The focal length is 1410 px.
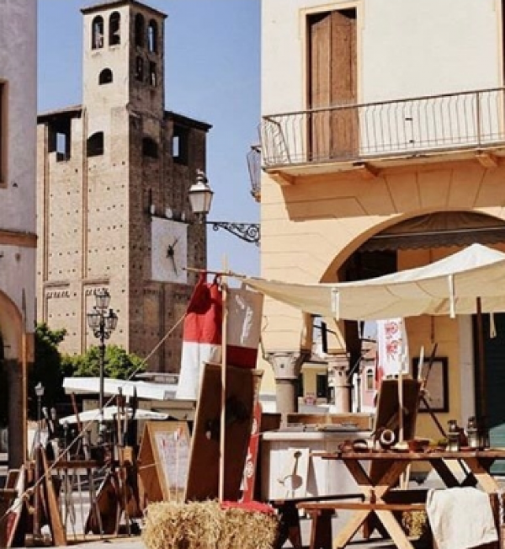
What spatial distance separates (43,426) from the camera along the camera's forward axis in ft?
47.3

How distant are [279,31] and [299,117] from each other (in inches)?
55.1

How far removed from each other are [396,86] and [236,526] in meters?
9.94

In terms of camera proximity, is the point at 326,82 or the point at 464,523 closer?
the point at 464,523

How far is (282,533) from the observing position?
446 inches

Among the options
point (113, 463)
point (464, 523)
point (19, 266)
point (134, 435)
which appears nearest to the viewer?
point (464, 523)

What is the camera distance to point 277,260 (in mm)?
19469

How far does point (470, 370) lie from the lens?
20531mm

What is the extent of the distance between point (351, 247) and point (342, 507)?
28.0 ft

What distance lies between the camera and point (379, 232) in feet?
63.3

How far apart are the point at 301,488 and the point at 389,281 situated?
72.8 inches

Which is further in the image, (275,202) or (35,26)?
(35,26)

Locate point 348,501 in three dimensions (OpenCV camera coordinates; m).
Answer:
(0.83, 1.97, 12.23)

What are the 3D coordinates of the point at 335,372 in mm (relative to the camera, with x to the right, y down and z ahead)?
(1283, 1517, 21797)

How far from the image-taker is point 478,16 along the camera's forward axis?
18422mm

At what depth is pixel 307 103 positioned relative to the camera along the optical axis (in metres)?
19.4

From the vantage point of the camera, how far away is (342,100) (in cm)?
1930

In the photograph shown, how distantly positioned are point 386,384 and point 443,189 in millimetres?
6645

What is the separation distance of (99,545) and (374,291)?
381 cm

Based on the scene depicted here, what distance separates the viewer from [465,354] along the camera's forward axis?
20.5 meters

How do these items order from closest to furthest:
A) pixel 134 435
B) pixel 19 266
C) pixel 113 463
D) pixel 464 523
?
pixel 464 523, pixel 113 463, pixel 134 435, pixel 19 266

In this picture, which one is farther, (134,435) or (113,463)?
(134,435)

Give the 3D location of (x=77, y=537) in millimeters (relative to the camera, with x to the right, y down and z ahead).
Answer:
(-1752, 2626, 14062)
